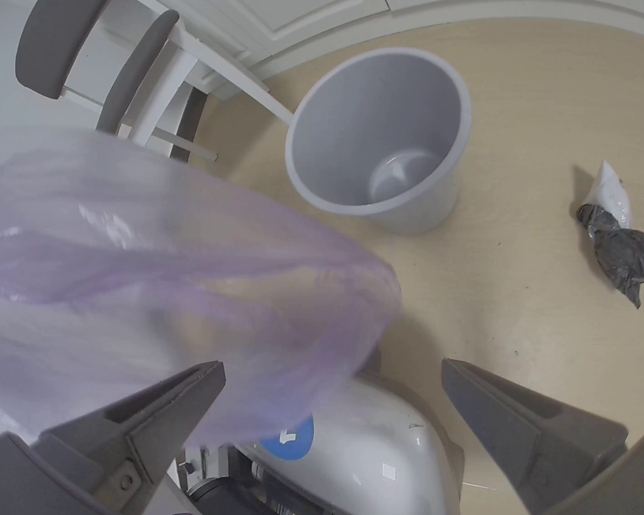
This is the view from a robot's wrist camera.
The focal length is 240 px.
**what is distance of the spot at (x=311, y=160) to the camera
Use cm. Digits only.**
33

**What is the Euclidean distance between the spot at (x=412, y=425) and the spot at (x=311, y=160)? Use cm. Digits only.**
35

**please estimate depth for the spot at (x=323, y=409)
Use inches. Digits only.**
9

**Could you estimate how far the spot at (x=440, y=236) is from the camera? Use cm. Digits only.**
40

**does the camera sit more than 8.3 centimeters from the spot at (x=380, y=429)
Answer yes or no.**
yes

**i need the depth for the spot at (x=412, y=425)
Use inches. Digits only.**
8

